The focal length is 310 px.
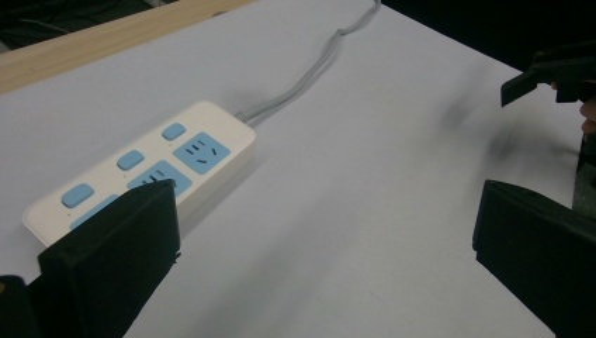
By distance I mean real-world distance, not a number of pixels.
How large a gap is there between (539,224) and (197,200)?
218 mm

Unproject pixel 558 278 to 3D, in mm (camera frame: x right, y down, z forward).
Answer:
(55, 23, 63)

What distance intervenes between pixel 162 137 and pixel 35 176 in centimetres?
10.4

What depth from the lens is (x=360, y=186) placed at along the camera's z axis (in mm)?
295

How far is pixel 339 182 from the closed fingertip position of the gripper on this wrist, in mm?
183

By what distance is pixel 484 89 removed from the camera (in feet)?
1.462

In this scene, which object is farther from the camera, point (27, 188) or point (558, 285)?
point (27, 188)

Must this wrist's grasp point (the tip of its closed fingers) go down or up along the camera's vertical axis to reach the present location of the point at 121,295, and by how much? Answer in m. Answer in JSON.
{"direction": "down", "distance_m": 0.020}

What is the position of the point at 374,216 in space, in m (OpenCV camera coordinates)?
(0.071, 0.043, 0.276)

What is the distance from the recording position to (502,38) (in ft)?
1.964

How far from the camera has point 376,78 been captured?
41.2cm

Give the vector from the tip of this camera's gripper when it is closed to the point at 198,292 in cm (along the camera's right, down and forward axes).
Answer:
(-7.9, 8.0, 9.9)

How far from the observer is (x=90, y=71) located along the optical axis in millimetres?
325

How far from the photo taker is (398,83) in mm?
412

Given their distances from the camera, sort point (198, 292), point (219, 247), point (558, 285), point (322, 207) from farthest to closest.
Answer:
1. point (322, 207)
2. point (219, 247)
3. point (198, 292)
4. point (558, 285)

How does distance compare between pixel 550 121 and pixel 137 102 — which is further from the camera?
pixel 550 121

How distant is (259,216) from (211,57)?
0.226m

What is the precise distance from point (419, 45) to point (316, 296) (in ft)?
1.428

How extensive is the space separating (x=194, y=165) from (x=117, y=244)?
18.4 cm

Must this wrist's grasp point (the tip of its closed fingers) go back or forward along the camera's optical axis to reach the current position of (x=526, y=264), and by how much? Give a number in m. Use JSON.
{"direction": "back", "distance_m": 0.042}

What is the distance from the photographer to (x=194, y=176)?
0.770 ft

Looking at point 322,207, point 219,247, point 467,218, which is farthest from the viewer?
point 467,218

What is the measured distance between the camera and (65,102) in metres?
0.294

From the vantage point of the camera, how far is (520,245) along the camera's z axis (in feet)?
0.235

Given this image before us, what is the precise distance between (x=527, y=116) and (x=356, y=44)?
0.263 meters

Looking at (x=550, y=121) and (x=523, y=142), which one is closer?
(x=523, y=142)

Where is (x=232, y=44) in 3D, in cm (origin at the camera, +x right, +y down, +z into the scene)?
(-8.4, -16.3, 39.9)
